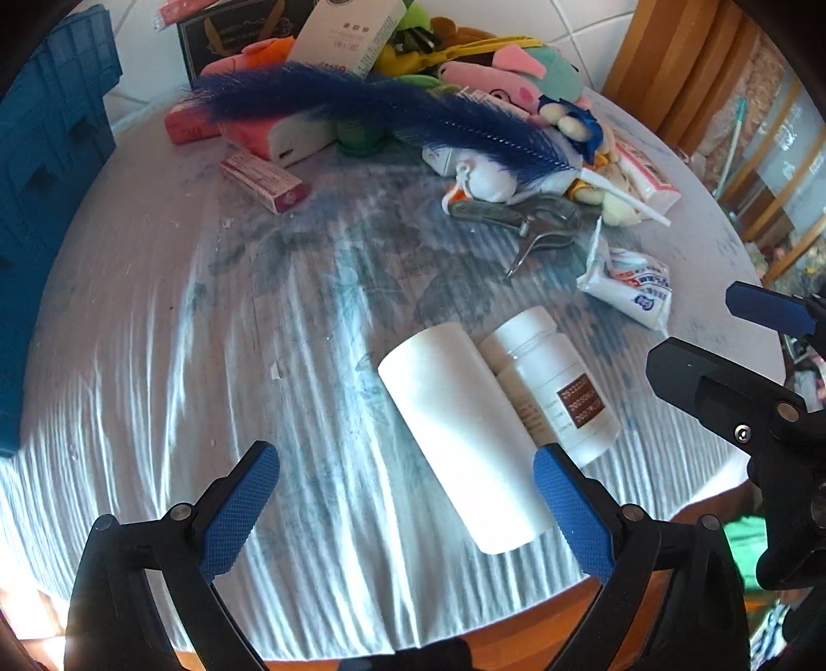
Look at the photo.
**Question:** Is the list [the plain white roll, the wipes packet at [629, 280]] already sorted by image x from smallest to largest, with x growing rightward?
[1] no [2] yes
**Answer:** 2

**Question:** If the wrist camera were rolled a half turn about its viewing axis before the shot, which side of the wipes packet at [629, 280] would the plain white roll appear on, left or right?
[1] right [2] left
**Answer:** 1

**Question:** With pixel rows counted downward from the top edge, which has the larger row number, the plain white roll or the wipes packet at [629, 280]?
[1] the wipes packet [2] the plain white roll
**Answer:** 2

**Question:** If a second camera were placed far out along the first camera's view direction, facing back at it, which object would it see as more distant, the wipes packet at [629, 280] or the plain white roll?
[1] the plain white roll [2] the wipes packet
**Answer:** 1

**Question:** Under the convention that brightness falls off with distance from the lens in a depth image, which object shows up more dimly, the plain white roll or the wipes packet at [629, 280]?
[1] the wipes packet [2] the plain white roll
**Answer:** 1

